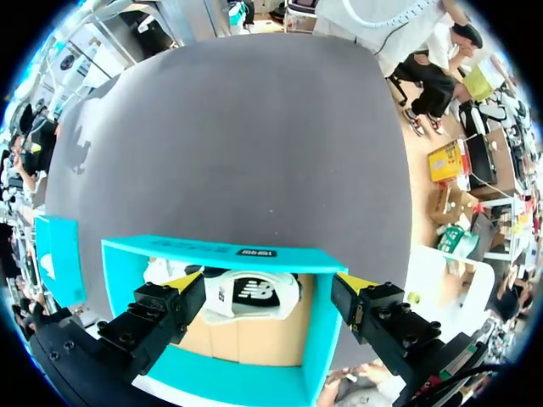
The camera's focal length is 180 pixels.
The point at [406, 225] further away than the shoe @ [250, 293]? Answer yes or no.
Yes
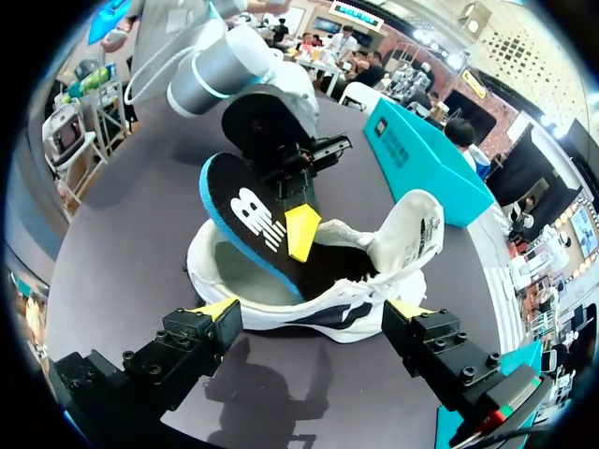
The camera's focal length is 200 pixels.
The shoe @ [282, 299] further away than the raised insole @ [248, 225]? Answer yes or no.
Yes
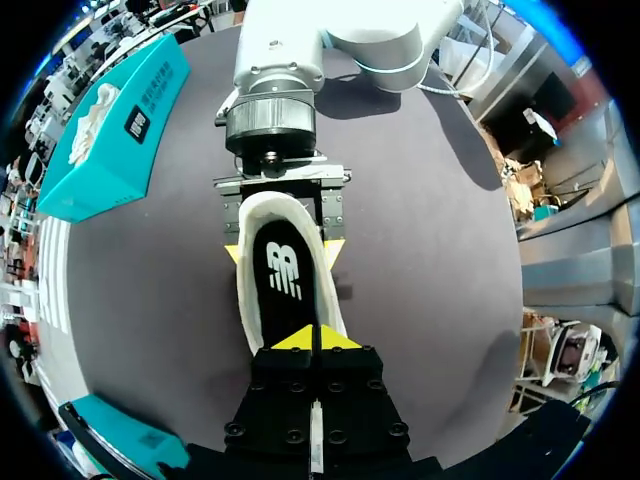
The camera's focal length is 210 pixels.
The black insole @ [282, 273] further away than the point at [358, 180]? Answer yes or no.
No
